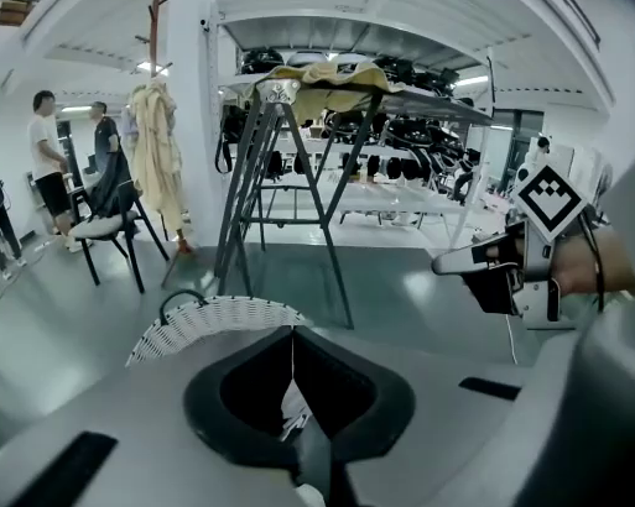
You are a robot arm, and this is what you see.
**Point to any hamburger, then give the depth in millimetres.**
This photo doesn't show any hamburger.

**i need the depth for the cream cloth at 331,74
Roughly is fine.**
288 mm.

